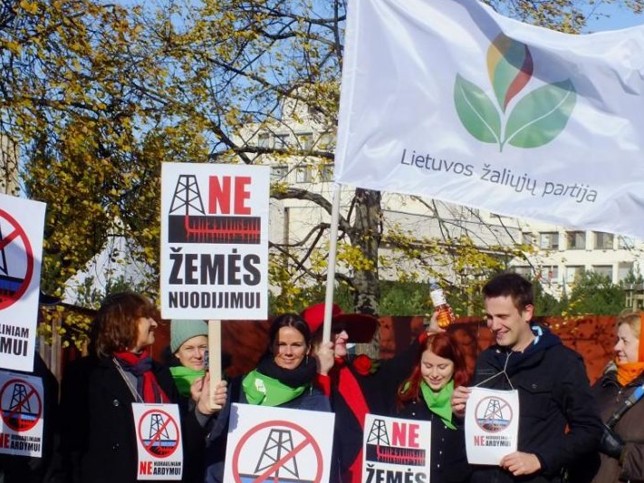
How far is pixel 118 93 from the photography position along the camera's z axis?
13.5 m

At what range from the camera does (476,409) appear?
5731 millimetres

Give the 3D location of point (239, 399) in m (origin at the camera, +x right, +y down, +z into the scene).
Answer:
(-0.45, 0.85, 6.37)

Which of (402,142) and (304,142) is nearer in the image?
(402,142)

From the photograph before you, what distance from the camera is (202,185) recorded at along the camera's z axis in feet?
19.0

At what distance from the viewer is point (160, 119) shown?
45.9 ft

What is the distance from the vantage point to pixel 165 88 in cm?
1411

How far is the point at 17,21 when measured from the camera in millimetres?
13148

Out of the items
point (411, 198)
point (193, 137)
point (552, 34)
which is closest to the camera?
point (552, 34)

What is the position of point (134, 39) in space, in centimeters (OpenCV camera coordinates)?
(-225, -243, 1425)

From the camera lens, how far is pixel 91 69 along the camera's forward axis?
1340 centimetres

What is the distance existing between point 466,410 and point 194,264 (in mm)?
1517

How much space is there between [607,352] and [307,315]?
13118 millimetres

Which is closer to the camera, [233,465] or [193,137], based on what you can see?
[233,465]

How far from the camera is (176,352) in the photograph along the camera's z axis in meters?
7.18

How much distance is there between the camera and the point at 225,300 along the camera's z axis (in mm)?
5700

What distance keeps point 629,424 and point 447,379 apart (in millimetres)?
1037

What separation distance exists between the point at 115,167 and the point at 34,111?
1197 mm

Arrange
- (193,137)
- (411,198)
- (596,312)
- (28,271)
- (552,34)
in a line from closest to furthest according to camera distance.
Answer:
1. (28,271)
2. (552,34)
3. (193,137)
4. (411,198)
5. (596,312)

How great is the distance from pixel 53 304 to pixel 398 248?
9052mm

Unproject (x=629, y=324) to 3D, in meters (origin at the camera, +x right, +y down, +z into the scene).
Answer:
(1.69, 0.46, 6.41)

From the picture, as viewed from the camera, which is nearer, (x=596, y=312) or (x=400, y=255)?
(x=400, y=255)

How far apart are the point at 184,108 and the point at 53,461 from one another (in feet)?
28.4
